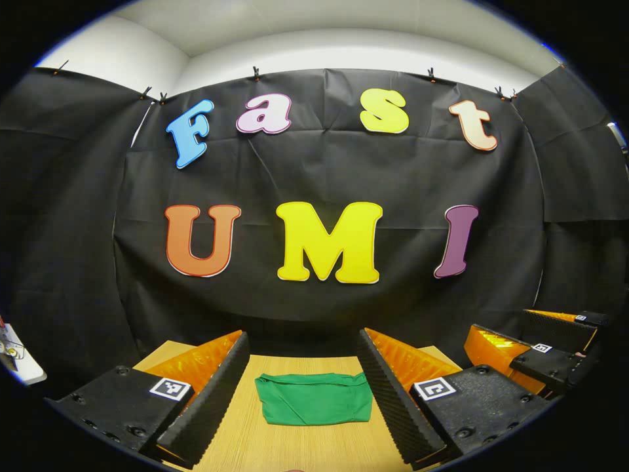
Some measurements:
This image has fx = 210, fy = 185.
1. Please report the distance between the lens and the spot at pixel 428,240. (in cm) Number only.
67.3
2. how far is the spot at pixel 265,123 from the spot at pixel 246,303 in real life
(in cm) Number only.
76.8
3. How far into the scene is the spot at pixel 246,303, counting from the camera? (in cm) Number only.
67.4
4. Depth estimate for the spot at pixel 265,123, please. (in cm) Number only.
69.0
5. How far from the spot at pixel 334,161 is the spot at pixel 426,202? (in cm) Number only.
36.8
